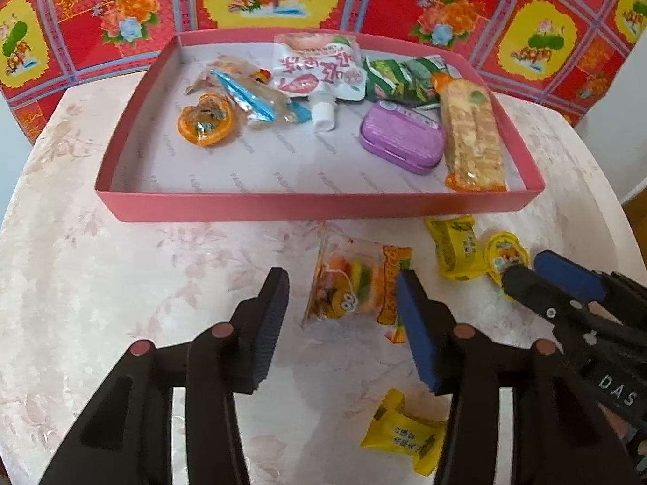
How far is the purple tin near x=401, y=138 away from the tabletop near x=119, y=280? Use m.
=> 0.190 meters
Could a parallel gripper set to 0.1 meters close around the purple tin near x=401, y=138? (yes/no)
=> Yes
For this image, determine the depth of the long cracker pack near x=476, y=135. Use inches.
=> 7.3 inches
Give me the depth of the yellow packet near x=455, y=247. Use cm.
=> 14.4 centimeters
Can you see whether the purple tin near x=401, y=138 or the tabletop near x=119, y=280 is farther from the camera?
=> The purple tin
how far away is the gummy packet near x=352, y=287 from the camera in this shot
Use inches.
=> 4.8 inches
